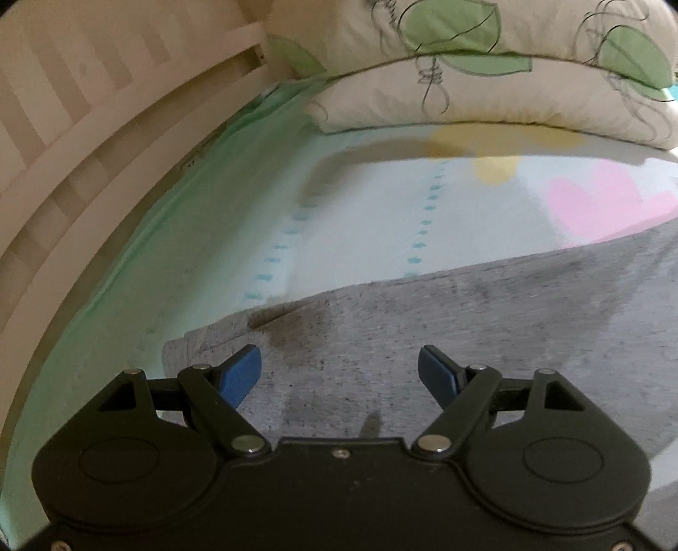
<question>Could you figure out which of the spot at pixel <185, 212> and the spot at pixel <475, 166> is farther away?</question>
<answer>spot at pixel <185, 212></answer>
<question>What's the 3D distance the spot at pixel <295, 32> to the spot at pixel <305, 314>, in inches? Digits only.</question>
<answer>16.2</answer>
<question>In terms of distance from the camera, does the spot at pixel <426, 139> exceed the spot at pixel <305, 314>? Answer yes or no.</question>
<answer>yes</answer>
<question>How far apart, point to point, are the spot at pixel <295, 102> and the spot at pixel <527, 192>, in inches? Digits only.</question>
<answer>24.6</answer>
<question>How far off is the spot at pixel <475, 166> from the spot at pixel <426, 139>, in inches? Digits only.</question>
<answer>4.0</answer>
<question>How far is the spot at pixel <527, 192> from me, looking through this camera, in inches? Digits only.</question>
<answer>11.2</answer>
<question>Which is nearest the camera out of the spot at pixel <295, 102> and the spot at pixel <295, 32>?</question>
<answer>spot at pixel <295, 32></answer>
